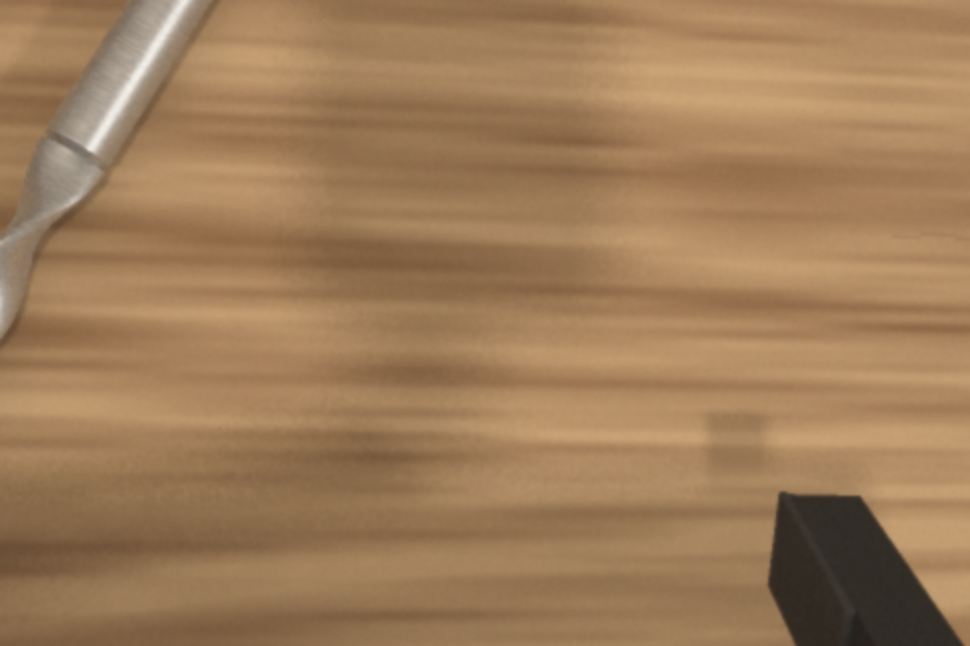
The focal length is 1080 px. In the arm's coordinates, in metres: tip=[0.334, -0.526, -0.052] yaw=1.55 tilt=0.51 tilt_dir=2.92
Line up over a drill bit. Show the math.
Drill bit: at (66, 165)
Going straight down, the gripper lands at: (337, 517)
Gap right in the picture ≈ -0.032 m
Gap up in the picture ≈ 0.038 m
Picture right, in the arm's axes = (cos(yaw), sin(yaw)) = (cos(1.55), sin(1.55)) = (0.021, 1.000)
Picture up, in the arm's axes = (-sin(yaw), cos(yaw)) = (-1.000, 0.021)
Move = gap right * picture right + gap up * picture up = -0.032 * (0.021, 1.000) + 0.038 * (-1.000, 0.021) = (-0.039, -0.031) m
Goal = tip + move = (0.334, -0.526) + (-0.039, -0.031) = (0.295, -0.557) m
Distance to move = sqrt((-0.039)^2 + (-0.031)^2) = 0.050 m
Lined up before moving (within 0.02 m)? 0.050 >= 0.02, so no
